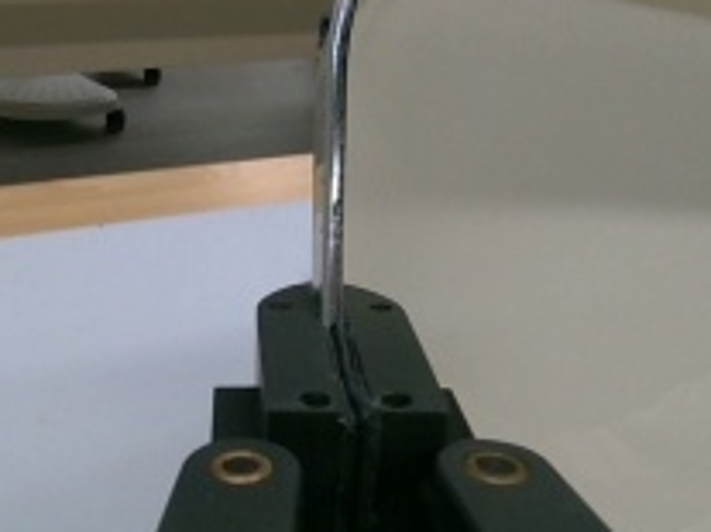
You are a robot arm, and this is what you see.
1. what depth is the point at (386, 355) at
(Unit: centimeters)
9.1
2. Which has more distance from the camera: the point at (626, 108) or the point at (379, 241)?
point at (626, 108)
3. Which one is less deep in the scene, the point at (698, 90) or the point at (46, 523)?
point at (698, 90)
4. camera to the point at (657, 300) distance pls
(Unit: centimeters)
19.4
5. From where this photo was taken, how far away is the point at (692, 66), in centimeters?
20.2
